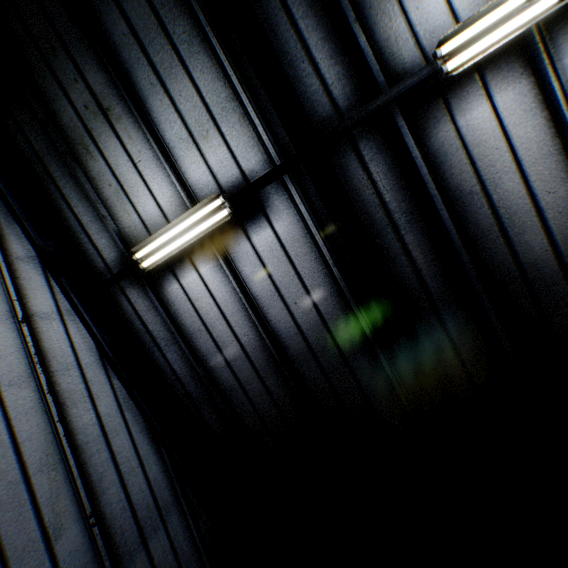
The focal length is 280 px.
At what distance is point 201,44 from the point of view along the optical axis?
147 inches

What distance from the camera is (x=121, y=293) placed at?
4977 millimetres

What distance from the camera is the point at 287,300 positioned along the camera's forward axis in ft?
14.2

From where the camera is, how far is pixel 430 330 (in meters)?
3.96

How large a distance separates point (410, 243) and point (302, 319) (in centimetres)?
186

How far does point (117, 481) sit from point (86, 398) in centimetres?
125

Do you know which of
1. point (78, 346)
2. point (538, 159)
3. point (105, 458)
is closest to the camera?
point (538, 159)

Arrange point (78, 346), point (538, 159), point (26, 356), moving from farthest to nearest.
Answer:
1. point (78, 346)
2. point (26, 356)
3. point (538, 159)

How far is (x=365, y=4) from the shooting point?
10.7 ft

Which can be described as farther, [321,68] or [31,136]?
[31,136]

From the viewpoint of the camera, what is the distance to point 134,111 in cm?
403

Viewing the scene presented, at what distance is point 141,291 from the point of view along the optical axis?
487cm

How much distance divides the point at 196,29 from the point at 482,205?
14.0ft

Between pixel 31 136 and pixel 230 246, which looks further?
pixel 31 136

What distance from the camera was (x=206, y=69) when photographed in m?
3.79

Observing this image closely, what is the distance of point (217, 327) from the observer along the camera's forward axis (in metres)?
4.71

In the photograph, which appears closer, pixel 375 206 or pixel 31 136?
pixel 375 206

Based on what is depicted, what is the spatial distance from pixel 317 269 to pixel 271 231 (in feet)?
2.85

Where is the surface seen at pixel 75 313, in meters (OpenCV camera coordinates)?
(-3.33, 0.48, 4.54)

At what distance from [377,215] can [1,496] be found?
17.5ft

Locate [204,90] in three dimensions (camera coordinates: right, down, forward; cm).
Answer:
(-108, -264, 386)

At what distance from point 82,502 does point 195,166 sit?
15.3 ft

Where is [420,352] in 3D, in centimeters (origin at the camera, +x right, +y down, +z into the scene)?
(166, 84, 346)
